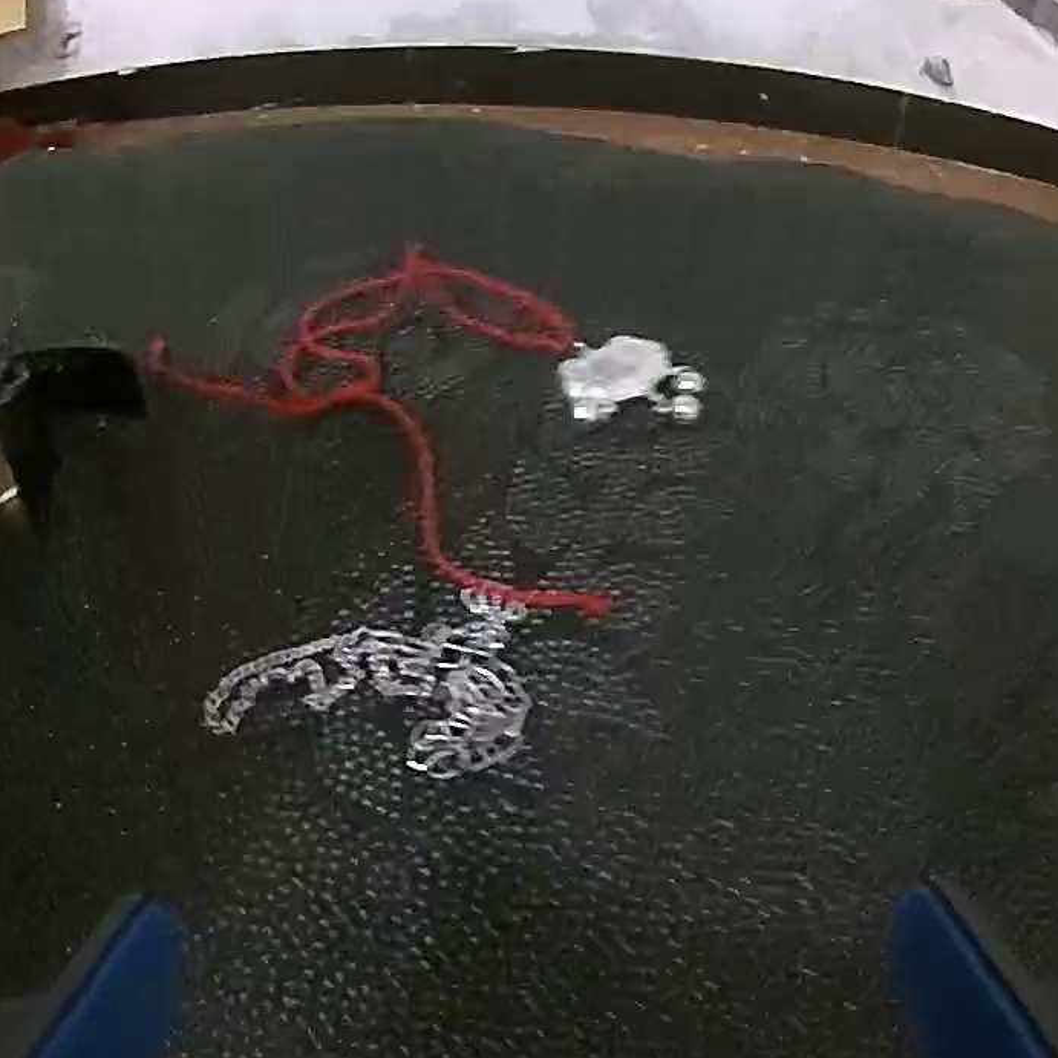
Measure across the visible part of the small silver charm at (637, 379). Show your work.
Physical size: about 3.8 cm
Endpoints: (559, 378), (704, 380)
Size in pixels = sqrt((704 - 559)^2 + (380 - 378)^2) = 145 px
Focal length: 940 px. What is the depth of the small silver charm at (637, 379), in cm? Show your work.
Distance from the camera = focal length * physical size / size in pixels = 940 * 3.8 / 145 = 24.6 cm
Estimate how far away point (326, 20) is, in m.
1.25
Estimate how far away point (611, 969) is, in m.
0.16
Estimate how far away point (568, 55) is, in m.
1.28
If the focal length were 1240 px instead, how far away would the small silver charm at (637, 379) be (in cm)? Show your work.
Distance from the camera = focal length * physical size / size in pixels = 1240 * 3.8 / 145 = 32.5 cm
